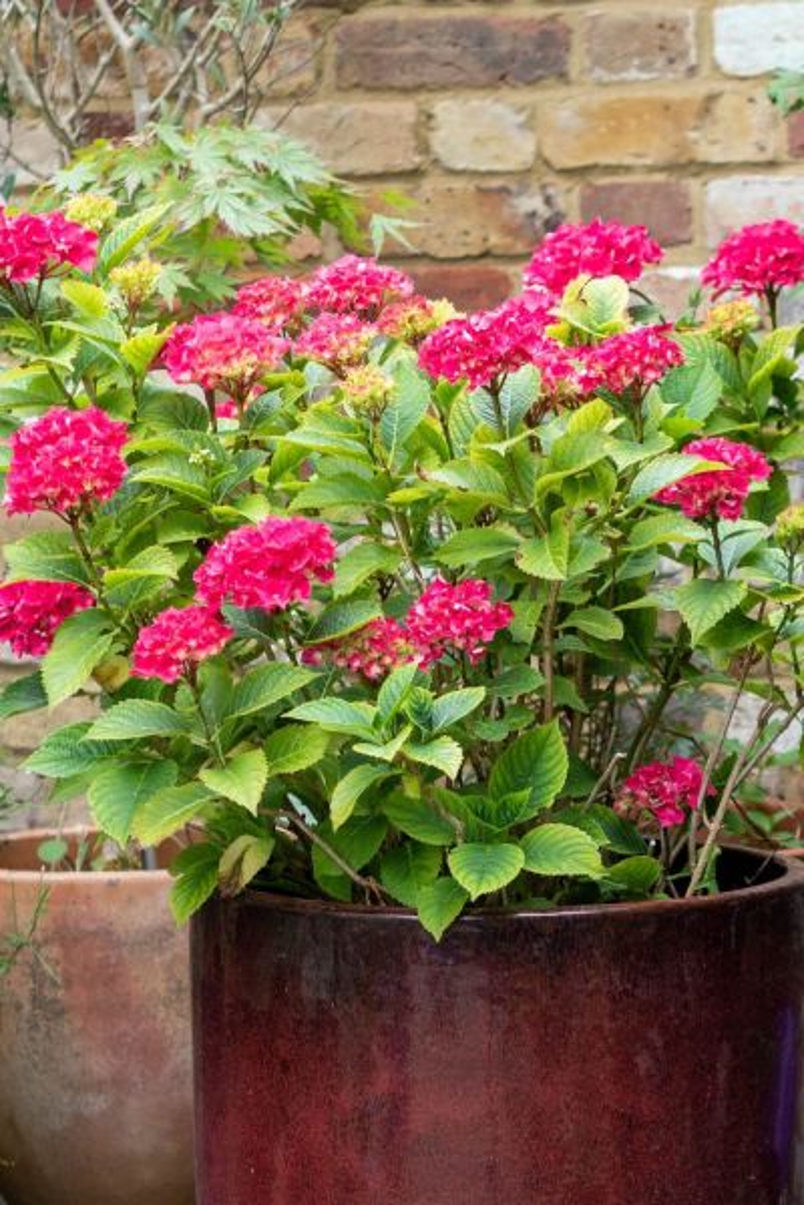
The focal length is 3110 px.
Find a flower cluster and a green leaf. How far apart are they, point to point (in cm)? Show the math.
Flower cluster: pixel (591, 254), depth ≈ 231.1 cm
Green leaf: pixel (139, 721), depth ≈ 203.4 cm
Difference in the image plane ≈ 45.9 cm
Depth difference = 231.1 - 203.4 = 27.7 cm
Distance = sqrt(difference in the image plane^2 + depth difference^2) = sqrt(45.9^2 + 27.7^2) = 53.6 cm
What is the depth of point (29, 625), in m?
2.115
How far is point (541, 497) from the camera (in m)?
2.078
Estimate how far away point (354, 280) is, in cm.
228.8
